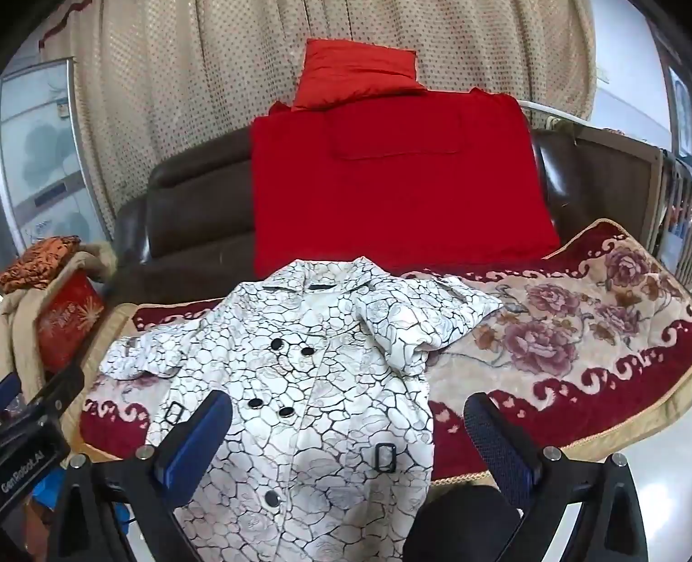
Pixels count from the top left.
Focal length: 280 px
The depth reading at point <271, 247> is 0.762 metres.
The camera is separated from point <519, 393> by 0.322 metres.
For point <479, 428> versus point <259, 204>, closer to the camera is point <479, 428>.
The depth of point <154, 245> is 0.872 metres.
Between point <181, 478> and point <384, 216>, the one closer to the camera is point <181, 478>.
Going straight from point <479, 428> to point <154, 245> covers 1.113 metres.
